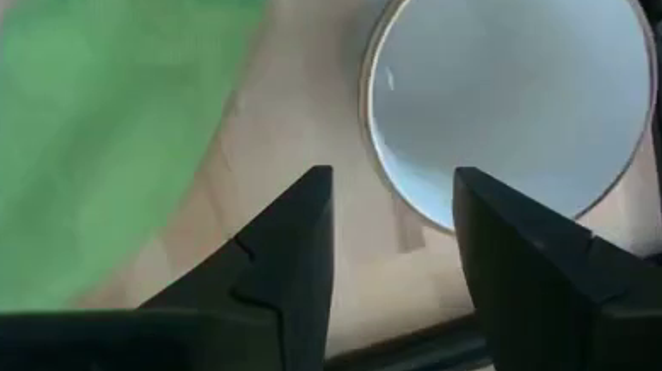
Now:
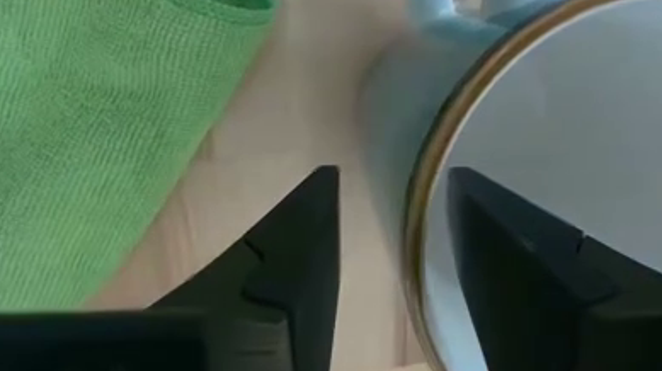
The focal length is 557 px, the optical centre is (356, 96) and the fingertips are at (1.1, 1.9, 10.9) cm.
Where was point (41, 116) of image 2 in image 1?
[113, 94]
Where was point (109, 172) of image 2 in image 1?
[167, 130]
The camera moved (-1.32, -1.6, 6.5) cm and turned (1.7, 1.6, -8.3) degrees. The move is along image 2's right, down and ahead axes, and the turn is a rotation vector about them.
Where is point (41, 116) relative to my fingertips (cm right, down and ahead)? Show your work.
Match in image 1: (113, 94)
Lens distortion: small
Corrected for the turn = (113, 94) rotated by (-1.7, -1.6, 8.3) degrees = (96, 74)
Disparity in x = 96 − 41 = 55 px
Pixels from centre = 96 − 356 = -260 px
Depth = (focal length × move right − pixels from centre × move ahead) ÷ disparity = (557 × (-1.32) − (-260) × 6.5) ÷ 55 = (-735.24 − (-1690)) ÷ 55 = 954.76 ÷ 55 = 17.4 cm
Right of the camera = (x − centre x) × depth ÷ focal length = (41 − 356) × 17.4 ÷ 557 = -9.8 cm
Down from the camera = (y − centre y) × depth ÷ focal length = (116 − 96) × 17.4 ÷ 557 = 0.6 cm
From the fingertips = (right, down, depth) − fingertips = (-9.8, 0.6, 17.4) − (1.1, 1.9, 10.9) = (-10.9, -1.3, 6.5) cm
If I closed now, would that point be between the fingertips? no
